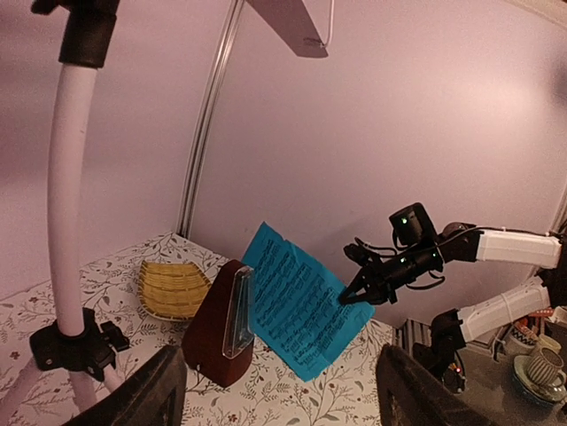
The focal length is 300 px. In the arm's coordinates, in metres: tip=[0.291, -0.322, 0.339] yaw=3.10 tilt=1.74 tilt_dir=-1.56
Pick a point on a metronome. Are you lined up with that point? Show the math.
Metronome: at (217, 345)
Where the gripper would land if lowered vertically: below the picture
Gap right in the picture ≈ -0.031 m
Gap up in the picture ≈ 0.269 m
Picture right, in the arm's axes = (cos(yaw), sin(yaw)) = (cos(3.10), sin(3.10)) = (-0.999, 0.042)
Picture up, in the arm's axes = (-sin(yaw), cos(yaw)) = (-0.042, -0.999)
Move = gap right × picture right + gap up × picture up = -0.031 × (-0.999, 0.042) + 0.269 × (-0.042, -0.999) = (0.020, -0.270) m
New position = tip + move = (0.291, -0.322) + (0.020, -0.270) = (0.311, -0.592) m
Distance to move = √(0.020² + (-0.270)²) = 0.271 m
Lined up (within 0.02 m)? 0.271 ≥ 0.02, so no
